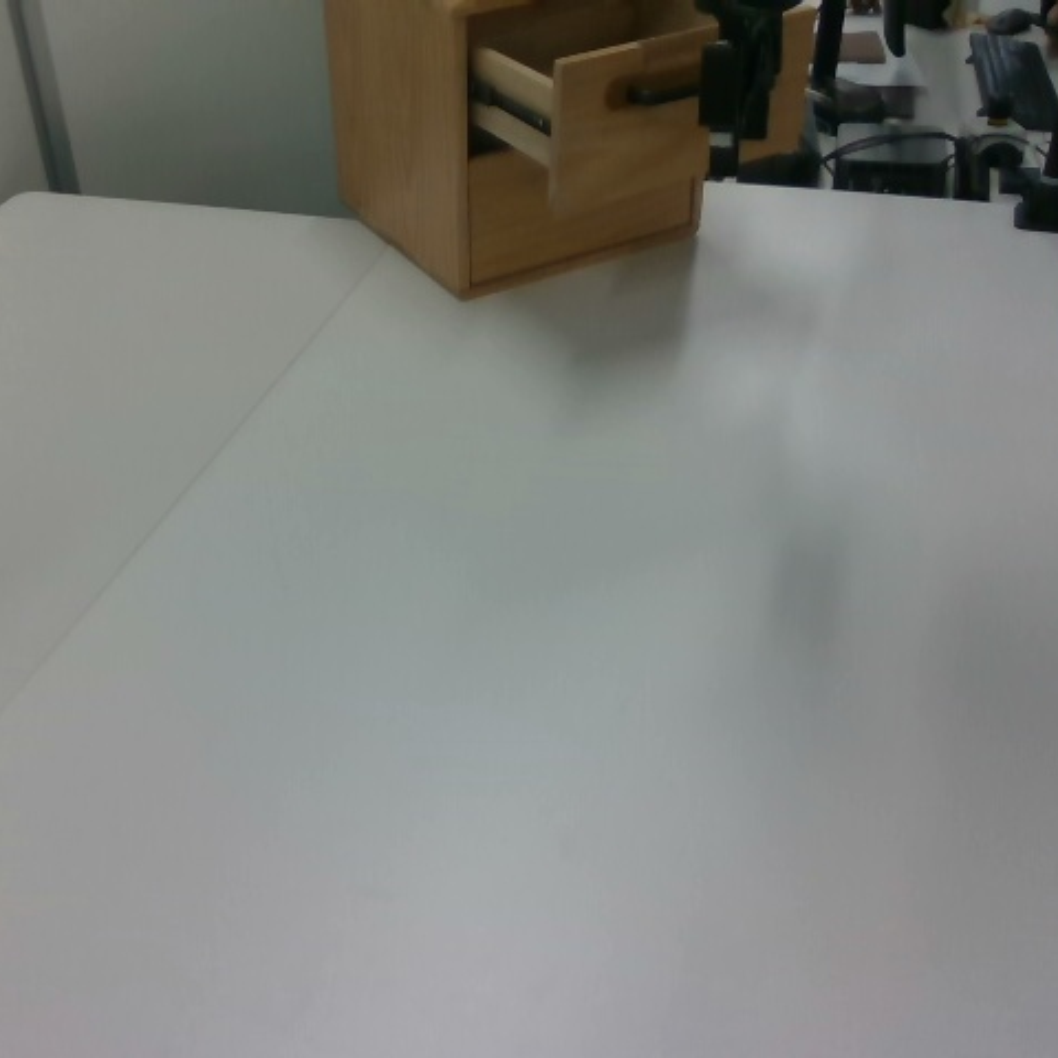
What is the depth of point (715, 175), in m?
1.03
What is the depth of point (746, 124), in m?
1.09
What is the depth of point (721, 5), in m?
0.98
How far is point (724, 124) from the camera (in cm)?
98.6
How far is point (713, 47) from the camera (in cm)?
96.9
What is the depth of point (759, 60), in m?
1.00
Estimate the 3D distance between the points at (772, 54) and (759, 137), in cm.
7.6
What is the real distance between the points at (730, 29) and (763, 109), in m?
0.12
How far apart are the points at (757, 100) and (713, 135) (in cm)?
10.0
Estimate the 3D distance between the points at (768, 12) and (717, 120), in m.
0.08
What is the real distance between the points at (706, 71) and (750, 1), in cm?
5.8
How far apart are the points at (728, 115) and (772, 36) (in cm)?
9.0
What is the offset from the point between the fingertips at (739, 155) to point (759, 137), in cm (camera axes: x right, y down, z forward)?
2.4, -2.2, 2.9
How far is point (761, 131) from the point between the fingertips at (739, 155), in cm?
4.4
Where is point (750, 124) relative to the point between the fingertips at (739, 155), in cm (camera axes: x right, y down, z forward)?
1.6, -3.2, 2.6
